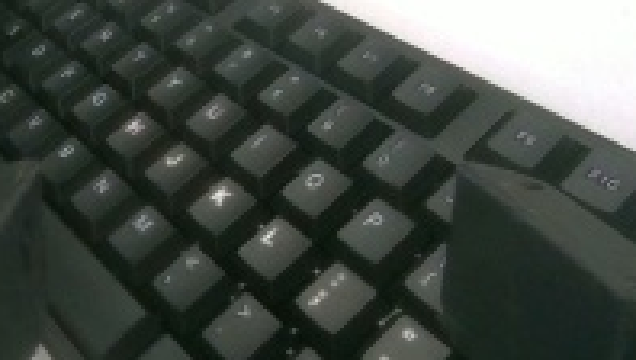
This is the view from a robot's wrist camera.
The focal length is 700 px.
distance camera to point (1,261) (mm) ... 74
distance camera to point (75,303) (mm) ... 162
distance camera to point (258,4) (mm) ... 218
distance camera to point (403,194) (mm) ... 170
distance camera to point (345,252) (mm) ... 164
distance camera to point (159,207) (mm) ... 182
